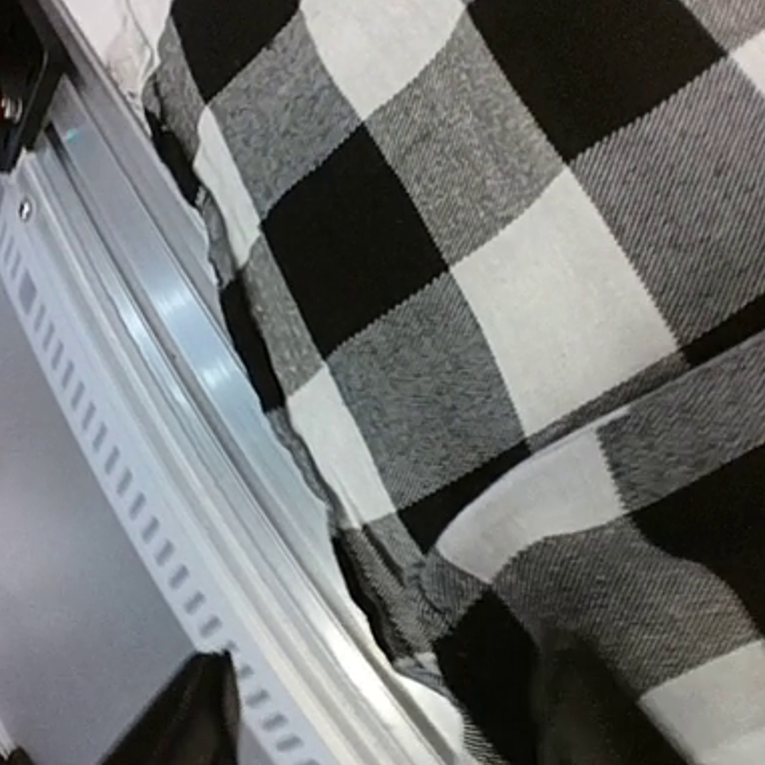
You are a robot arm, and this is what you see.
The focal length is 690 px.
**Question:** Lateral offset direction of the checked cloth near (651, 159) relative to the TCP: left or right?
**Answer:** Right.

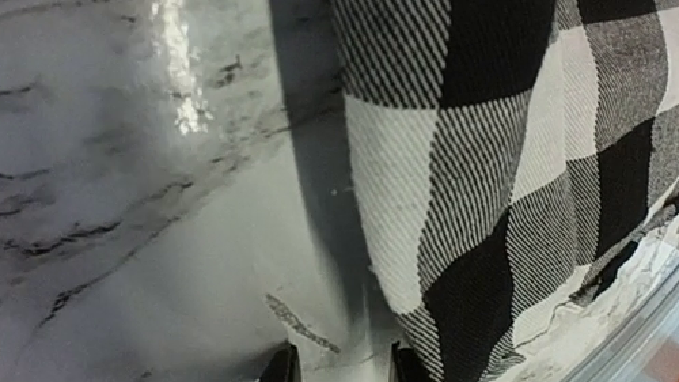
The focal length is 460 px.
**Question:** Lateral offset direction of the checked hem near (482, 137) relative to the TCP: left or right?
**Answer:** Right.

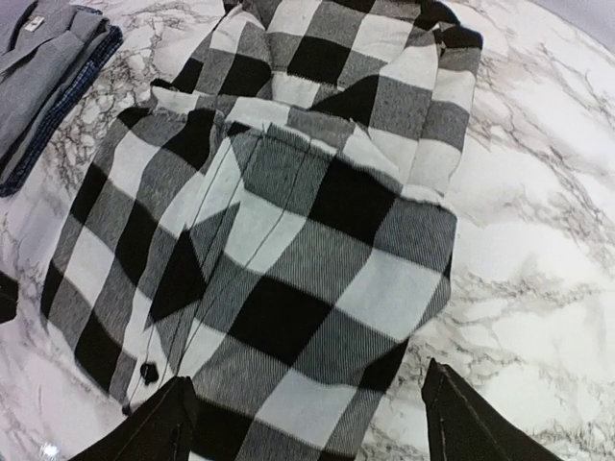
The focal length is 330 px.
**Question:** Lateral offset direction of the grey shirt near (38, 67) relative to the TCP: left or right?
**Answer:** Left.

